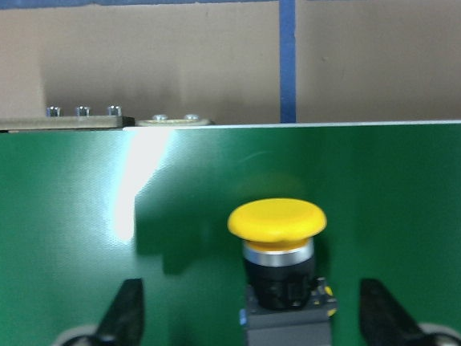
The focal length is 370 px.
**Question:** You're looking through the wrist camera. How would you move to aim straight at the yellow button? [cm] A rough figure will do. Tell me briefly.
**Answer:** The move is 0 centimetres right and 3 centimetres up.

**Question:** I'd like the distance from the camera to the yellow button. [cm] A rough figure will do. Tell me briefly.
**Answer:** It's about 15 centimetres away.

